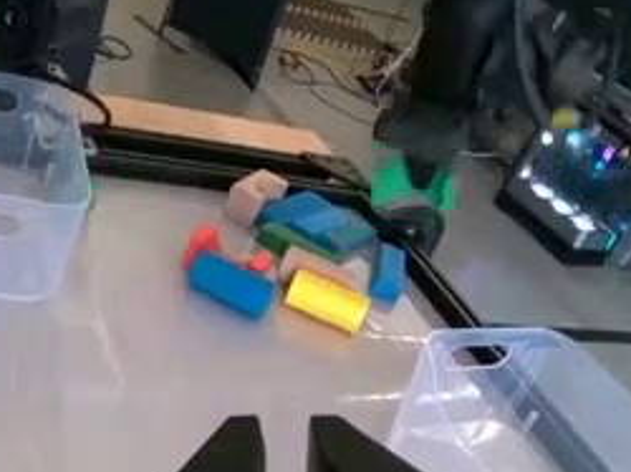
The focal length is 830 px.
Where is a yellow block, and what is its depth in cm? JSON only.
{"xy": [319, 296], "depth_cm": 64.2}
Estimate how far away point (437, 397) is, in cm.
54.7
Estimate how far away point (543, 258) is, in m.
3.109
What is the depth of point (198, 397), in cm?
53.3
